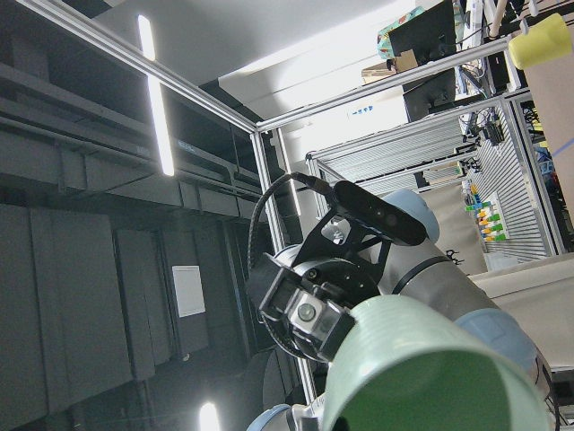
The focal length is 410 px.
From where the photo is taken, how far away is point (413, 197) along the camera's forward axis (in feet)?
1.75

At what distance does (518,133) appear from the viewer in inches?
71.49

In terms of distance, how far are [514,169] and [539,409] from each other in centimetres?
200.5

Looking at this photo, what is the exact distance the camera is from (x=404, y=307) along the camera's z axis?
223 millimetres

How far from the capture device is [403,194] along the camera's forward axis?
542 mm

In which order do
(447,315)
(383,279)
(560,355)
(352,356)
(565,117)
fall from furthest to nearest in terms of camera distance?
(560,355)
(565,117)
(383,279)
(447,315)
(352,356)

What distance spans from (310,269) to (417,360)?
9.9 centimetres

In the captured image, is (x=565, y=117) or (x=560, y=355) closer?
(x=565, y=117)

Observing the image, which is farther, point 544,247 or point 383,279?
point 544,247

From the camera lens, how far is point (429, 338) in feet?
0.60

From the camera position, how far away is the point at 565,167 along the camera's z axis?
1159mm

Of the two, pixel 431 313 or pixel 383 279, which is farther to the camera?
pixel 383 279

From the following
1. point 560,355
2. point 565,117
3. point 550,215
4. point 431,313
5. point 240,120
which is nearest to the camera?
point 431,313

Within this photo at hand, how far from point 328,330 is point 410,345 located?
0.163ft

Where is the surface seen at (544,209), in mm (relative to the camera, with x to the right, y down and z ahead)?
(1098, -18, 1759)

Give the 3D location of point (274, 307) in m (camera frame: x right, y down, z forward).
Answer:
(-0.007, 0.054, 0.237)

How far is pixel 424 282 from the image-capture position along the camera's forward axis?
42.3cm

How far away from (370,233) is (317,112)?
1.27 meters

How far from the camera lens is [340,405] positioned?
0.17 metres

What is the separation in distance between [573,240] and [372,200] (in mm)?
1829

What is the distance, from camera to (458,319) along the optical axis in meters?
0.39

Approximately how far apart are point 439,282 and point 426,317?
226mm

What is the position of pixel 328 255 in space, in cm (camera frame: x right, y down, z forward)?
(3.6, 3.6, 36.3)
